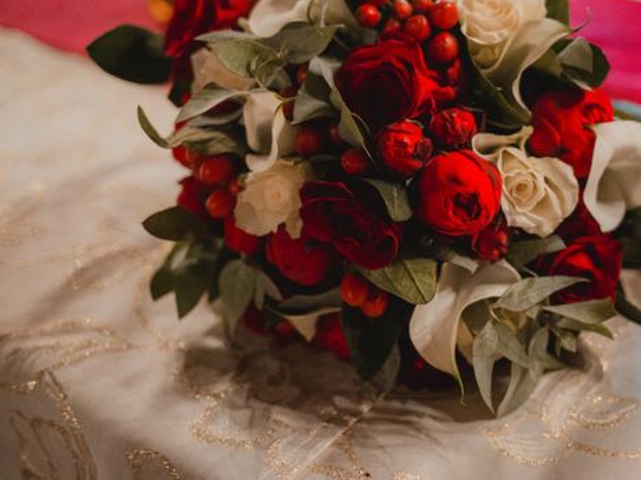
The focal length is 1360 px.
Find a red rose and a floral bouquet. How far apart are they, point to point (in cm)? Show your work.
Red rose: at (389, 83), depth: about 65.5 cm
Floral bouquet: at (400, 161), depth: about 64.2 cm
Gap across the image: about 3.8 cm
Depth gap = 65.5 - 64.2 = 1.3 cm
Straight-line distance = sqrt(gap across the image^2 + depth gap^2) = sqrt(3.8^2 + 1.3^2) = 4.0 cm
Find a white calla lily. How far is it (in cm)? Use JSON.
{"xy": [452, 306], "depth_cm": 67.5}
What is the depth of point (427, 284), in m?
0.66
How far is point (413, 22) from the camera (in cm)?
68.1
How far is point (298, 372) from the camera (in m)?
0.73
